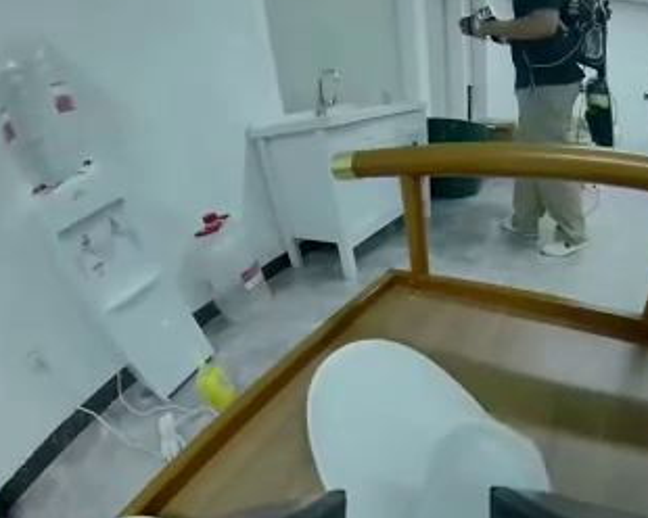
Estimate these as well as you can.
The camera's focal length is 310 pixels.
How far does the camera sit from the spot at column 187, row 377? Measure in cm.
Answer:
Around 124.4 cm.
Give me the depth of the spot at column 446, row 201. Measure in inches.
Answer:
Around 97.0 in.
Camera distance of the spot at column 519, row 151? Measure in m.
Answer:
Around 0.208 m.
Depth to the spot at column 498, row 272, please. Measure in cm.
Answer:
Around 145.1 cm.
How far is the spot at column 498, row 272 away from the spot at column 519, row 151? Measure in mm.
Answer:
Around 1451 mm.
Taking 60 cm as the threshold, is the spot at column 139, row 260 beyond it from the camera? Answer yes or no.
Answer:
Yes.
